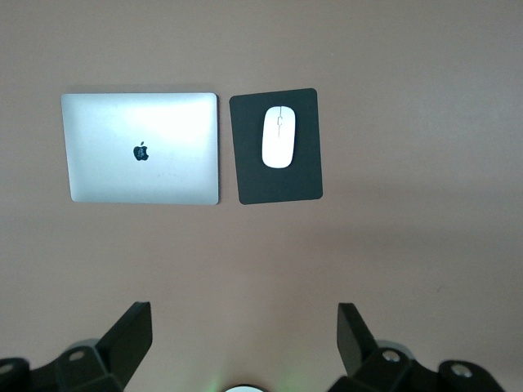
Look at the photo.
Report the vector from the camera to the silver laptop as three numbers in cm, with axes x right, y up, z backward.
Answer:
(-24.2, 10.1, -61.2)
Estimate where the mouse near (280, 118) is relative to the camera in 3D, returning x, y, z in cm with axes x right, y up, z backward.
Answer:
(3.1, 15.1, -58.5)
